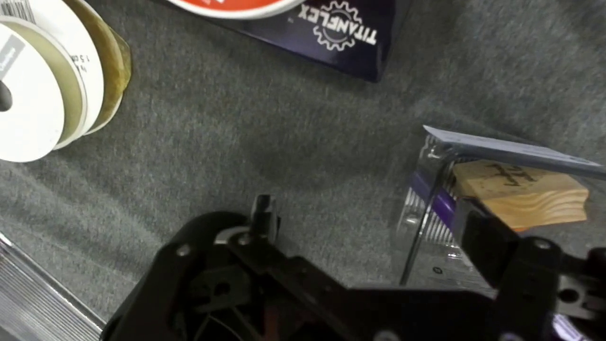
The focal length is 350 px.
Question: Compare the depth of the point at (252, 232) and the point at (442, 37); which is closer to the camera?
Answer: point at (252, 232)

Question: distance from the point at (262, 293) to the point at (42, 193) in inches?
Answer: 10

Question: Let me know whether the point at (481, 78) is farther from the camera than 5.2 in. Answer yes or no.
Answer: Yes.

